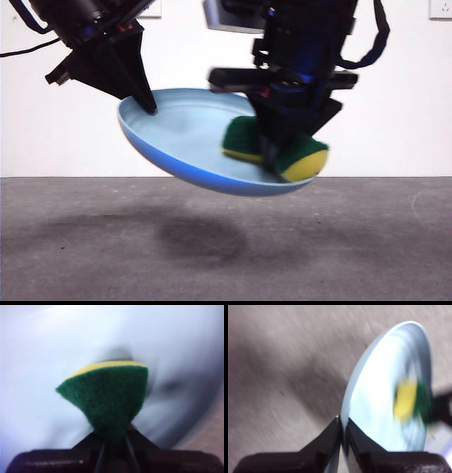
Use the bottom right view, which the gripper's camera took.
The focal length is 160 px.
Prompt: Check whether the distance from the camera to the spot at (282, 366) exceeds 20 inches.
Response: nope

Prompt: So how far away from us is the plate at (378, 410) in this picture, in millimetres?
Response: roughly 164 millimetres

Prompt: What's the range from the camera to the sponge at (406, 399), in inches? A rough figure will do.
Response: roughly 7 inches

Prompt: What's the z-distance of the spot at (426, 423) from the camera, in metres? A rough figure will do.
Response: roughly 0.20 metres

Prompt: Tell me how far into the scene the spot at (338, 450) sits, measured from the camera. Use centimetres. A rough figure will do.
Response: roughly 11 centimetres

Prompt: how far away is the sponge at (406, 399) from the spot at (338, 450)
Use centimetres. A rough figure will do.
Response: roughly 11 centimetres

